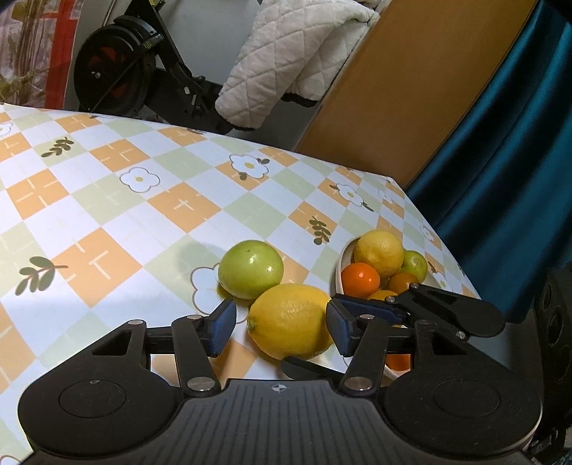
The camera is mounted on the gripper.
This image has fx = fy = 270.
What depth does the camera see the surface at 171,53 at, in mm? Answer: 753 millimetres, roughly.
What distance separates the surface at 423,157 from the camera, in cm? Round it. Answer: Close to 61 centimetres.
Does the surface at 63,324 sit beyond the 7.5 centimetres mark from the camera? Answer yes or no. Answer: Yes
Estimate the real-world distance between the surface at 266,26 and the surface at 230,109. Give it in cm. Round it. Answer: Looks like 28 centimetres.
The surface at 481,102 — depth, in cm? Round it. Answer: The camera is 46 centimetres from the surface at 481,102.
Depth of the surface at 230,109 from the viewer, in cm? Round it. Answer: 69 centimetres.
